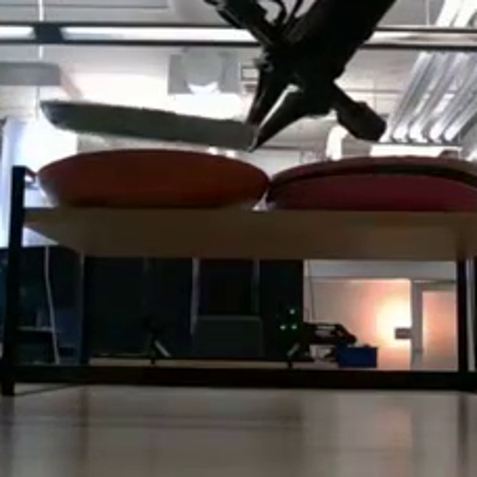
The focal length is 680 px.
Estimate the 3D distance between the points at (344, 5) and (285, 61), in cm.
6.8
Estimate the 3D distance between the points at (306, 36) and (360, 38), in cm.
5.3
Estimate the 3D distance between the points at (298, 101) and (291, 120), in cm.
1.7
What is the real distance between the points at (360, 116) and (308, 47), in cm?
7.6
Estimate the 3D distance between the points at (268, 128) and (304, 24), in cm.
9.5
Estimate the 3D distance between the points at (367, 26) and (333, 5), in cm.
3.5
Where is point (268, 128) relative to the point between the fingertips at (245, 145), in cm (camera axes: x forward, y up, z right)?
-1.3, 1.2, 2.1
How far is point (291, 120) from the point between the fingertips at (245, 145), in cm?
4.9
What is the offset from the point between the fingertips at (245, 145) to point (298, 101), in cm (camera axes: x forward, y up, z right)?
-2.5, 3.3, 4.7
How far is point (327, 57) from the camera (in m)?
0.591
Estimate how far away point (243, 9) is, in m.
0.561
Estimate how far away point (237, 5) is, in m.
0.559
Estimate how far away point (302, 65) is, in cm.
60.1
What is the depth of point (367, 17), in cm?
59.3
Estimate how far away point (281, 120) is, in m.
0.606
